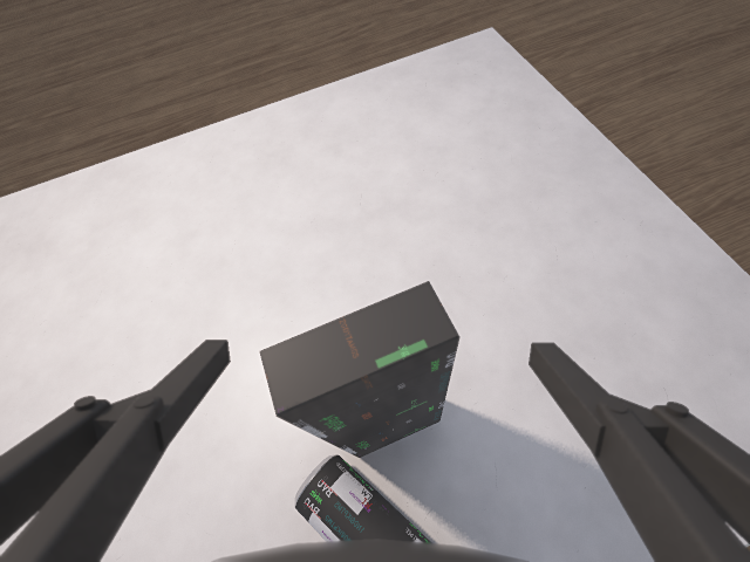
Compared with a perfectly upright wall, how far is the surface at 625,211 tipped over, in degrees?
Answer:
90
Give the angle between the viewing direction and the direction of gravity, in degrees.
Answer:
29
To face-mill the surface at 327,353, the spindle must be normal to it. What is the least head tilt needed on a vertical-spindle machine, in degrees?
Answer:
0
